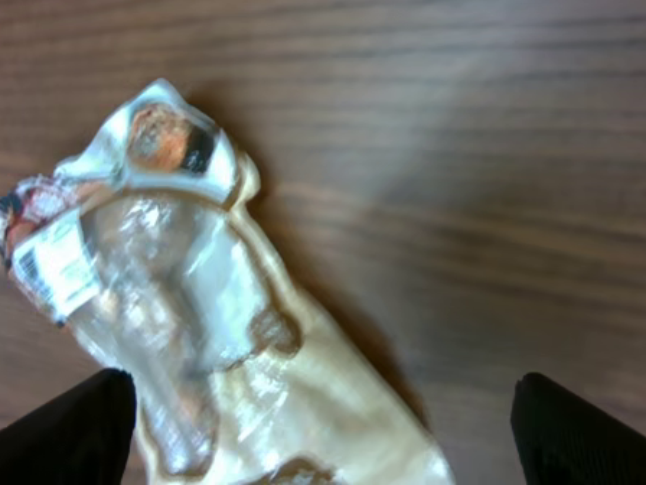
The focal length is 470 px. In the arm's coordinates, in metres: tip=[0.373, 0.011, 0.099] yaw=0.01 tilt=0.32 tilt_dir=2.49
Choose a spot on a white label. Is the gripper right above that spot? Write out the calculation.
White label: at (52, 269)
Where the gripper would land: (392, 250)
Offset right in the picture ≈ -0.142 m
Offset up in the picture ≈ -0.011 m
Picture right, in the arm's axes = (cos(yaw), sin(yaw)) = (cos(0.01), sin(0.01)) = (1.000, 0.010)
Picture up, in the arm's axes = (-sin(yaw), cos(yaw)) = (-0.010, 1.000)
Move = offset right × picture right + offset up × picture up = -0.142 × (1.000, 0.010) + (-0.011) × (-0.010, 1.000) = (-0.142, -0.012) m
Target = tip + move = (0.373, 0.011) + (-0.142, -0.012) = (0.231, -0.001) m
Length of the move = √((-0.142)² + (-0.012)²) = 0.143 m
Lined up (within 0.02 m)? 0.143 ≥ 0.02, so no
